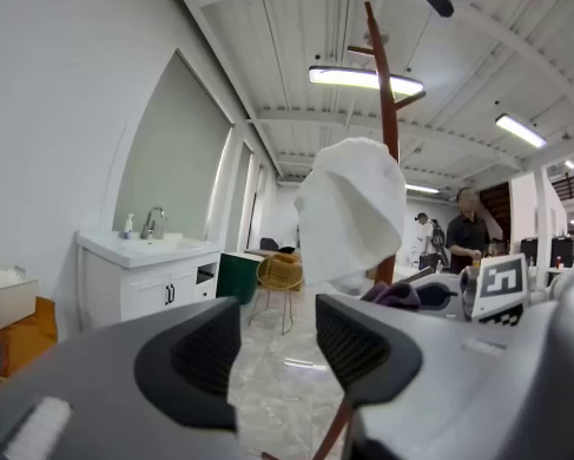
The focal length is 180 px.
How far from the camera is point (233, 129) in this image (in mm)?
2370

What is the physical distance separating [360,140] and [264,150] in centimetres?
368.1

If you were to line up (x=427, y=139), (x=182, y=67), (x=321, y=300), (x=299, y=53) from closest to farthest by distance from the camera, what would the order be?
(x=321, y=300), (x=182, y=67), (x=299, y=53), (x=427, y=139)

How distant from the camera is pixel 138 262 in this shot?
25.17 inches

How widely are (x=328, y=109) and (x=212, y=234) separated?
2470mm

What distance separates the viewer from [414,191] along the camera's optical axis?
148.82 inches

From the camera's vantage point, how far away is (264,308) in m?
2.10

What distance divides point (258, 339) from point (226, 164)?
2.22 m

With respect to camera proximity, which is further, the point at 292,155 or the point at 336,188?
the point at 292,155

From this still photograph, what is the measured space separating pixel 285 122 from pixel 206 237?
2.09m

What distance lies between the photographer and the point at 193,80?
4.402 ft

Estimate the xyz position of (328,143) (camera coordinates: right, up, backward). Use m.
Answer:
(0.832, 1.703, -3.219)

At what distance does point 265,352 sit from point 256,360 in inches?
5.16

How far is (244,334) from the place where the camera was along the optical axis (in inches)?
59.63

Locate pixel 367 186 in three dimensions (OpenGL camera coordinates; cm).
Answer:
(12.1, 6.3, -25.0)

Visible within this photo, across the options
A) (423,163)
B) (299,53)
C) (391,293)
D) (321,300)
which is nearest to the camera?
(321,300)

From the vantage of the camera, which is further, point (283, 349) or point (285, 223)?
point (285, 223)

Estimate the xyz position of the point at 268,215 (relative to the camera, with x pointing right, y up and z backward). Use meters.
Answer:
(-0.439, 0.341, -4.097)

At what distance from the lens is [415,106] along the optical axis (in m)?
1.76

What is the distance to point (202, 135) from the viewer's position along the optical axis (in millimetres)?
1762

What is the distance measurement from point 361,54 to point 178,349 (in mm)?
1976

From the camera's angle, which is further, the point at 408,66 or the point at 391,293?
the point at 408,66

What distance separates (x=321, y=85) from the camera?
5.827 feet
